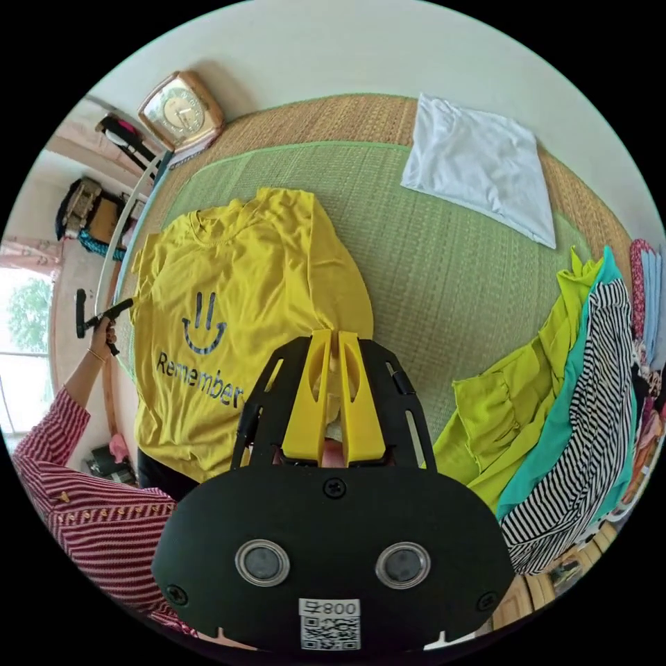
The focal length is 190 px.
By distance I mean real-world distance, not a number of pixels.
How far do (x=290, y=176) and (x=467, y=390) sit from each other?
0.516m

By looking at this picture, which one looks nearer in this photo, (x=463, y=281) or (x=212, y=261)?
(x=463, y=281)

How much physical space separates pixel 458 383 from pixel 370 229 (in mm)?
274

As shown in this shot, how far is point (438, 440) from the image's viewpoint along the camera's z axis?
0.807ft

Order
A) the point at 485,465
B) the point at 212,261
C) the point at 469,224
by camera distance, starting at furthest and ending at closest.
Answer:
the point at 212,261, the point at 469,224, the point at 485,465

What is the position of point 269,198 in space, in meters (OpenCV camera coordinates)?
(-0.137, -0.288, 0.328)

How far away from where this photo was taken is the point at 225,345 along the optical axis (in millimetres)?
351

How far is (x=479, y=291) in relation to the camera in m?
0.248

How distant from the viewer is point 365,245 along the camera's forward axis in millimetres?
294

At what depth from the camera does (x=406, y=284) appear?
0.278 m

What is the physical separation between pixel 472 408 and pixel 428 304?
160mm

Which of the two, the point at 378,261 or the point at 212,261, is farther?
the point at 212,261

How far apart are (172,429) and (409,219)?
27.88 inches

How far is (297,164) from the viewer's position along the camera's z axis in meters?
0.327

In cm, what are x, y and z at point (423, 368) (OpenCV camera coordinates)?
(13.0, 4.4, 26.9)

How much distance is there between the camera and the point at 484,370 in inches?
9.57

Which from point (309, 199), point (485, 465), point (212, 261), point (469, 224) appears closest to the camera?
point (485, 465)

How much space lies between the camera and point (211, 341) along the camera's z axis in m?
0.358

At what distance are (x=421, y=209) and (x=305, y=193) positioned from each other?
0.700 ft

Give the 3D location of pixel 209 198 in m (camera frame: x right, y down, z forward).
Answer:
(-0.357, -0.397, 0.396)

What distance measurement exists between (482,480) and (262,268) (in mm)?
513

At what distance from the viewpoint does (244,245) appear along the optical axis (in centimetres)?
34.3
